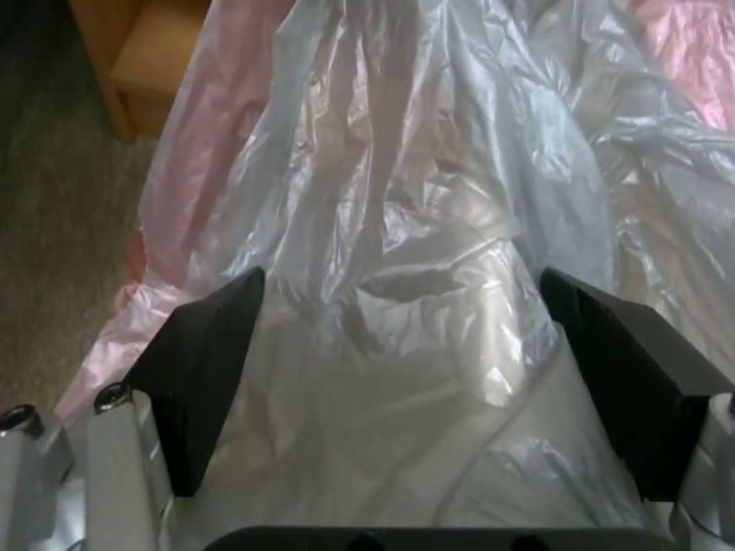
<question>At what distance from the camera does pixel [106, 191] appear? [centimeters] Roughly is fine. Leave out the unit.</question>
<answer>36</answer>
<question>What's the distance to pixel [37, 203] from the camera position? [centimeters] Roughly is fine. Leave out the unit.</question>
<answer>34</answer>
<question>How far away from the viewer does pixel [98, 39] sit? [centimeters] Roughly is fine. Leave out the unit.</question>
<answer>32</answer>
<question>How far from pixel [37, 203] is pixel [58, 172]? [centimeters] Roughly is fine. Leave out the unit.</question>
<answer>3</answer>
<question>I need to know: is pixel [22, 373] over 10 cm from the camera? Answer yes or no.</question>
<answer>Yes.</answer>
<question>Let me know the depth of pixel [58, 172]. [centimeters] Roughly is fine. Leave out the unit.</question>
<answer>36</answer>
